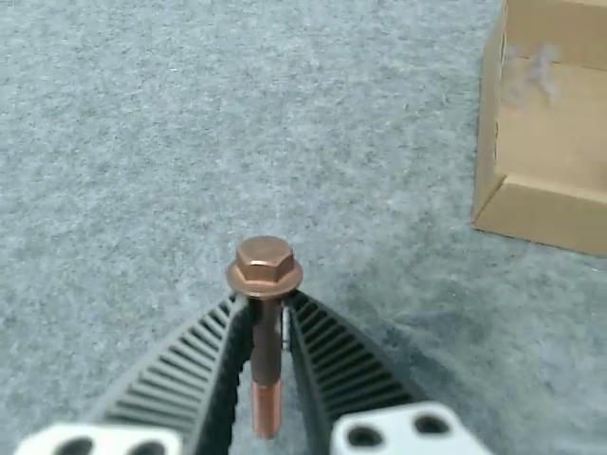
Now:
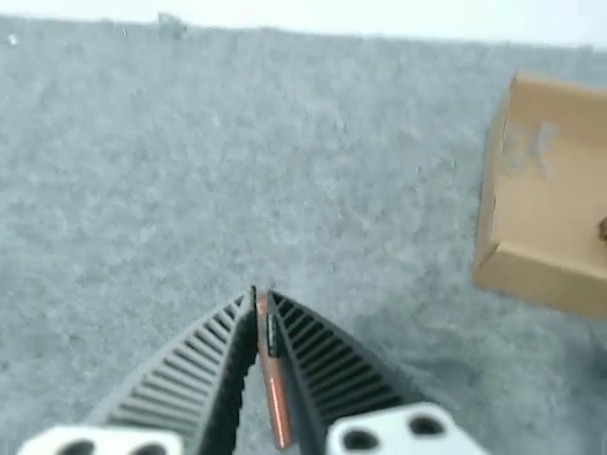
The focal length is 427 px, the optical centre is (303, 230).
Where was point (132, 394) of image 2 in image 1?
on the gripper
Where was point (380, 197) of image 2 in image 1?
[364, 141]
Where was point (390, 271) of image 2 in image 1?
[378, 221]
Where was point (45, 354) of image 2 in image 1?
out of view
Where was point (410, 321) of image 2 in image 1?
[404, 276]
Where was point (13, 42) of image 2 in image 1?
out of view
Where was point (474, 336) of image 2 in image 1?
[479, 287]
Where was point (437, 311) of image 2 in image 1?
[435, 262]
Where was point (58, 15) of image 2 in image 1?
out of view
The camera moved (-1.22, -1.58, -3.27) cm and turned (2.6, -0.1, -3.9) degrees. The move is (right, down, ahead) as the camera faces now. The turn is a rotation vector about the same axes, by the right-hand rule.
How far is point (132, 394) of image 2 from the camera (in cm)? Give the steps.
In image 1: it moves with the camera, so can't triangulate
Depth ≈ 8.0 cm
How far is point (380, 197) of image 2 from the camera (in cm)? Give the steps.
In image 1: (364, 141)
Lens distortion: small
Without the rotation = (364, 141) rotated by (-2.6, 0.1, 3.9) degrees = (369, 165)
Parallax in y = 165 - 197 = -32 px
Pixels from centre = 165 - 230 = -65 px
Depth = (focal length · move down - pixels from centre · move ahead) / parallax = (427 · (-1.58) - (-65) · (-3.27)) / (-32) = (-674.66 - 212.55) / (-32) = -887.21 / (-32) = 27.7 cm
